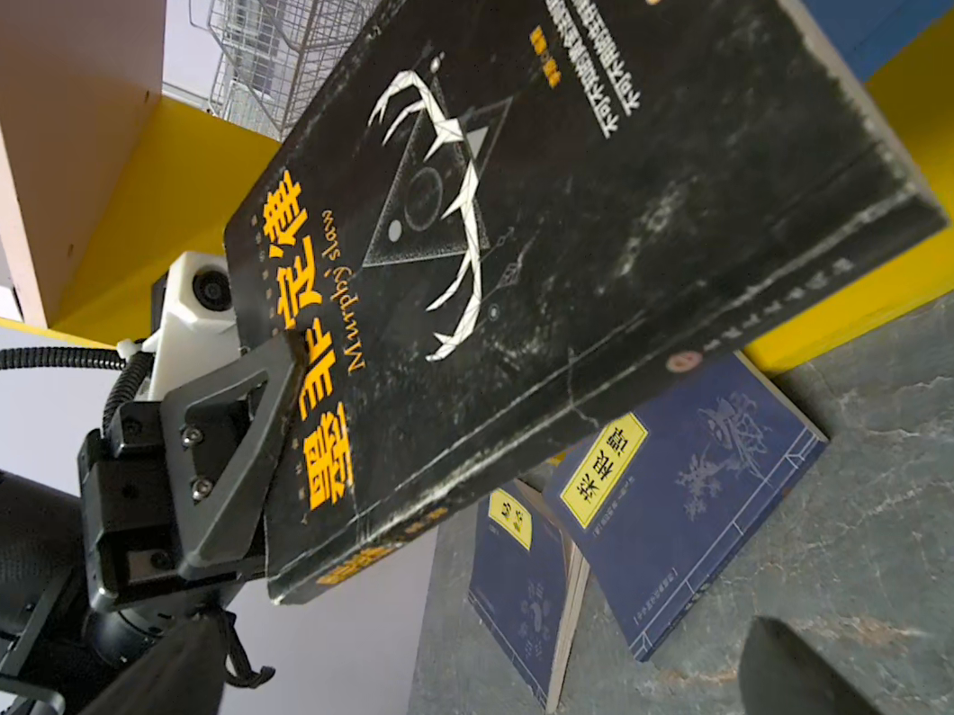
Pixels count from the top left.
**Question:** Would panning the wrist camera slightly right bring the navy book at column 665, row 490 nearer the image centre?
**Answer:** yes

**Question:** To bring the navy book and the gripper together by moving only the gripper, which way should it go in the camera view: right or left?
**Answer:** right

